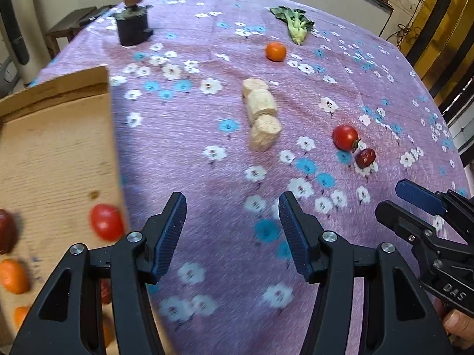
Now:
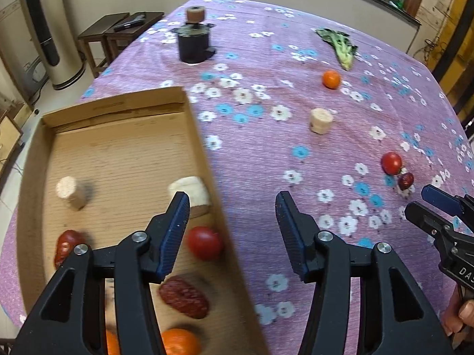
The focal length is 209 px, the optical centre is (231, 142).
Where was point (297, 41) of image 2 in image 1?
[246, 19]
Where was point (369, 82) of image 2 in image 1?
[324, 56]
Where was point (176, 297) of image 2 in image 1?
hidden
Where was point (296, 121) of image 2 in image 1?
[227, 94]
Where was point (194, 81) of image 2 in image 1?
[127, 62]
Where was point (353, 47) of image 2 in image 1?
[309, 23]
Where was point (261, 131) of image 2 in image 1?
[185, 105]
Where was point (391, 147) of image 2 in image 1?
[345, 120]
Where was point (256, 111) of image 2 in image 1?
[184, 86]
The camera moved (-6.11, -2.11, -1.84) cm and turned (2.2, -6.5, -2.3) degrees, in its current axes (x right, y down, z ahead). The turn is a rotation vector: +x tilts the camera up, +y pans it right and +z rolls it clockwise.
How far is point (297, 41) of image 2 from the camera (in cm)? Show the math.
Match in image 1: (246, 19)
Lens distortion: too large to triangulate
Depth by eye ≈ 41.7 cm
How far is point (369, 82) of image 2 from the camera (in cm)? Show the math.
Match in image 1: (324, 56)
Lens distortion: too large to triangulate
Depth by eye ≈ 35.2 cm
